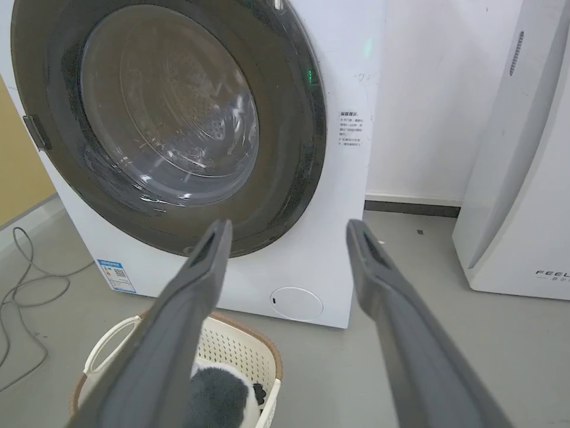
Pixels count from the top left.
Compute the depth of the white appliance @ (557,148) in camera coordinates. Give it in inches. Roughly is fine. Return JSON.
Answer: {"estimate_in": 19}
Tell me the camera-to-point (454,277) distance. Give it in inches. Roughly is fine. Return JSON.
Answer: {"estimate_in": 31}
